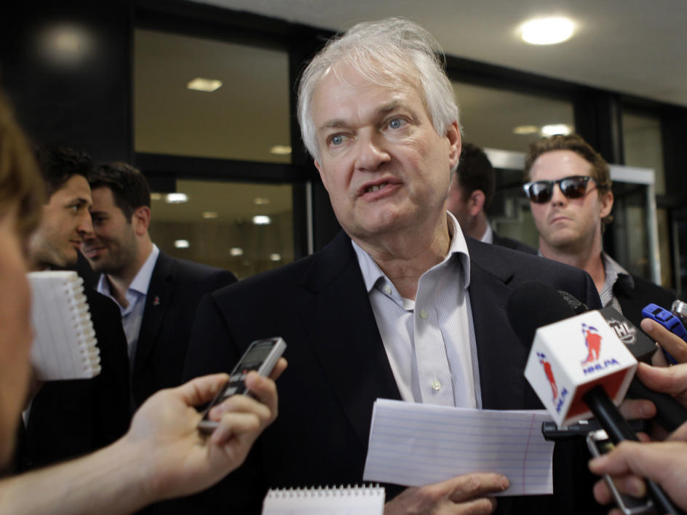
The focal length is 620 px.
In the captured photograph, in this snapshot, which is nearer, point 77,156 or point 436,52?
point 436,52

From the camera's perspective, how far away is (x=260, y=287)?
1518 millimetres

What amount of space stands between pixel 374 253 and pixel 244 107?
8.90 feet

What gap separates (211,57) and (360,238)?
276 centimetres

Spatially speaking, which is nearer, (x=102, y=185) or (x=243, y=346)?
(x=243, y=346)

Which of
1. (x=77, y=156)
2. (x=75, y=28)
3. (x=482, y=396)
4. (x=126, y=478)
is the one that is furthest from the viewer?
(x=75, y=28)

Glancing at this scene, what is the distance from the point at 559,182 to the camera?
2.88m

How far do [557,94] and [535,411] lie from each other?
16.1ft

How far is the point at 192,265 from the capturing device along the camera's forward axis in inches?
129

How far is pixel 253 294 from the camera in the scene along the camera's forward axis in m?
1.50

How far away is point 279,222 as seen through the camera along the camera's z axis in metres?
4.07

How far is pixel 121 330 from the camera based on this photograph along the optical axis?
95.1 inches

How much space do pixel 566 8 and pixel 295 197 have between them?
6.84 feet

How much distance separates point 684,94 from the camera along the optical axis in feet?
19.1

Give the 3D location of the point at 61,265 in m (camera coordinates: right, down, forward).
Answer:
(-1.18, 0.03, 2.58)

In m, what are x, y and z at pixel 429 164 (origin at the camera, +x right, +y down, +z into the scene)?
(0.22, -0.23, 1.55)

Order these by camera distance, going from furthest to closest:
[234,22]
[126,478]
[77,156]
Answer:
1. [234,22]
2. [77,156]
3. [126,478]

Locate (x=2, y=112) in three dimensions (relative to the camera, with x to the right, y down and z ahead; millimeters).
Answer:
(-381, -162, 693)

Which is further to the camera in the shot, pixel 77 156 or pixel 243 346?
pixel 77 156

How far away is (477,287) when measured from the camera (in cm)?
156

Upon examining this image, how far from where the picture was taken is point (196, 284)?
3133mm

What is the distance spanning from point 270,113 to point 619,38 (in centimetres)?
253

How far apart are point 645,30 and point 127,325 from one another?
12.7ft
